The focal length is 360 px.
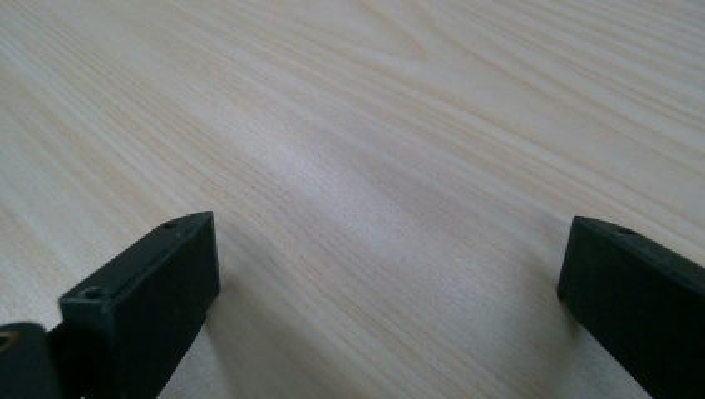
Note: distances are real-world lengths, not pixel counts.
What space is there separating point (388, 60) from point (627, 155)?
0.293 feet

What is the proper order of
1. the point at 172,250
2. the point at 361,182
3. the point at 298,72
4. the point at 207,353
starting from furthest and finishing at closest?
the point at 298,72 → the point at 361,182 → the point at 207,353 → the point at 172,250

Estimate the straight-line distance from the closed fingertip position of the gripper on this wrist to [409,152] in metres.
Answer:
0.026

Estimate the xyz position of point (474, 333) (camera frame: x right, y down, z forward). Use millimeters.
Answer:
(32, 35, 94)

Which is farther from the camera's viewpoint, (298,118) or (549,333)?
(298,118)

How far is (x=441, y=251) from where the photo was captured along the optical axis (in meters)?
0.105

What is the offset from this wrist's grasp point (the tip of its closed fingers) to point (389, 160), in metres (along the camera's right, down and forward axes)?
(0.004, -0.019, 0.007)

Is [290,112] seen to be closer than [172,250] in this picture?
No

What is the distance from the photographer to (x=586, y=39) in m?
0.145

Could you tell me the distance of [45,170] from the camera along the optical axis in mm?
118

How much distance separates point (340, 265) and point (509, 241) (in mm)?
50

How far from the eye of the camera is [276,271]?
0.102 metres

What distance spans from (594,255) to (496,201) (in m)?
0.039

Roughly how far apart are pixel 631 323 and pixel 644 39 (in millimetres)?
135

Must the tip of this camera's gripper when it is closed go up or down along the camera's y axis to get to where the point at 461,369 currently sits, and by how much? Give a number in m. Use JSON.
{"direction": "down", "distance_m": 0.036}

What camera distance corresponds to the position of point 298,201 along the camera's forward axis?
0.112m

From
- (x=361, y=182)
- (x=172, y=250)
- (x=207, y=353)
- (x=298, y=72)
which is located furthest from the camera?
(x=298, y=72)

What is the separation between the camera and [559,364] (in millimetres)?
91

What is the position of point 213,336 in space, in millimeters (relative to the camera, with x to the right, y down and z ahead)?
(-36, 36, 95)

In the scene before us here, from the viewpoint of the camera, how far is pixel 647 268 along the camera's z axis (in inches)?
2.48

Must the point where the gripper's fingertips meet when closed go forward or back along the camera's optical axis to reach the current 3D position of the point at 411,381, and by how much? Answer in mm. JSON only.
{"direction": "back", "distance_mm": 23}

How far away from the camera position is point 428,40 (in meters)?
0.145

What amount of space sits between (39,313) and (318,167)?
0.286 ft

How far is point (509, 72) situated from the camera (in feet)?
0.449

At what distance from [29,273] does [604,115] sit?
0.190 m

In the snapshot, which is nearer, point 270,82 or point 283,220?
point 283,220

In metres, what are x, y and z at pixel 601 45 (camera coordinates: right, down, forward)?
(0.100, -0.061, 0.143)
